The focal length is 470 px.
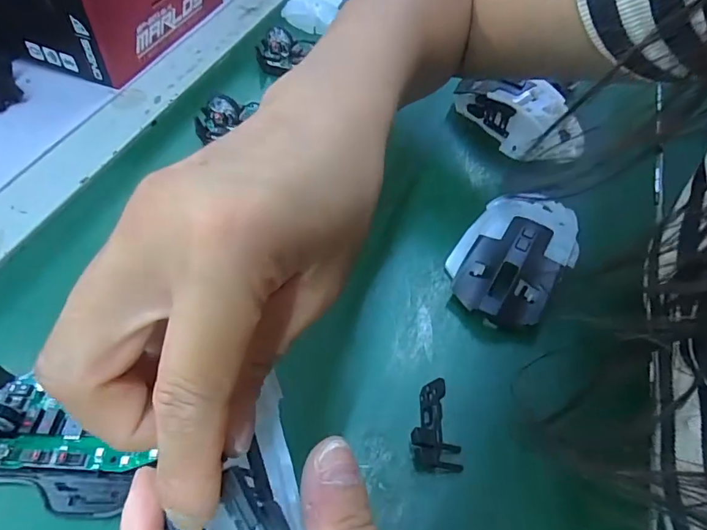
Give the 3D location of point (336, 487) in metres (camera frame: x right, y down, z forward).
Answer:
(-0.005, 0.066, 0.139)

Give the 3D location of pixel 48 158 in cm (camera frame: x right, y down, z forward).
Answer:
(-24.8, -8.6, 38.6)

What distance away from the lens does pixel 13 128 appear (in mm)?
411

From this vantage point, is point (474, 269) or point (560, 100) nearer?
point (474, 269)

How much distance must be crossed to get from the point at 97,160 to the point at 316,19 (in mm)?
257

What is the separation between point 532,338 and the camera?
0.894 feet

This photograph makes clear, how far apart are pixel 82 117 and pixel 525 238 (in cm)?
38.9

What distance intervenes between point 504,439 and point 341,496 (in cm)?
15.1

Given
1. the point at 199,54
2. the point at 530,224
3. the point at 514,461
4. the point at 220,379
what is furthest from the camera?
the point at 199,54

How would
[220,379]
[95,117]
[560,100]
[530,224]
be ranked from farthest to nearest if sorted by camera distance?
[95,117] → [560,100] → [530,224] → [220,379]

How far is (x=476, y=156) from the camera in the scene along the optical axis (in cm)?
38.1

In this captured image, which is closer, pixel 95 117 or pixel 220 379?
pixel 220 379

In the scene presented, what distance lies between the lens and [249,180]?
119mm

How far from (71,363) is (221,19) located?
495 mm

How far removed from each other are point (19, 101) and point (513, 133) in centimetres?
42.8

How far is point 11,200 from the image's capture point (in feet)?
1.145

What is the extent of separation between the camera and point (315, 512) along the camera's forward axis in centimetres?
13.5

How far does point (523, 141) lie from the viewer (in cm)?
36.8

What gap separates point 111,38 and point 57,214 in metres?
0.169

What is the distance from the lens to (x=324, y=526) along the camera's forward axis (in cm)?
13.3

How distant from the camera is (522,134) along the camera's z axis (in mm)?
367

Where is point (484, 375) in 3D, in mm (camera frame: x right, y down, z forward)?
(76, 64, 272)

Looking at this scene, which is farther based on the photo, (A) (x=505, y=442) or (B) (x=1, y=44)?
(B) (x=1, y=44)
